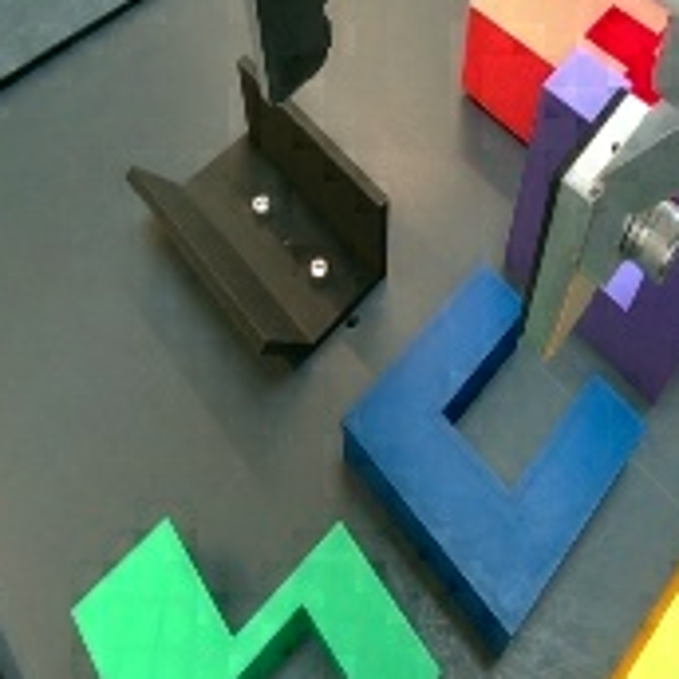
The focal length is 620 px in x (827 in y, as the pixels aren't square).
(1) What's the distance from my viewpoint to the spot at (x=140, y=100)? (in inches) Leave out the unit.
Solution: 16.5
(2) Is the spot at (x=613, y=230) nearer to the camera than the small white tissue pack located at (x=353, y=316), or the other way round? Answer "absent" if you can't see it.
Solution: absent
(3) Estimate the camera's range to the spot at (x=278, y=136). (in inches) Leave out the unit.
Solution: 14.2
